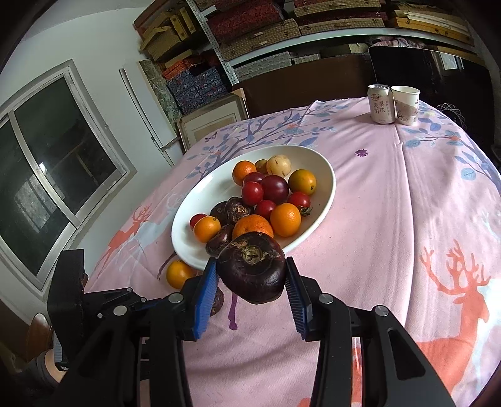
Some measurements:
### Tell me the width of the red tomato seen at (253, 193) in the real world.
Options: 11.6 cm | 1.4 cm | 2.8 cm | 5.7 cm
2.8 cm

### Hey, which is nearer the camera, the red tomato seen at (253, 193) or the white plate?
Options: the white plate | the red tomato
the red tomato

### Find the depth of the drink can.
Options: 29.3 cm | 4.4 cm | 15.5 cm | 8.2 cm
29.3 cm

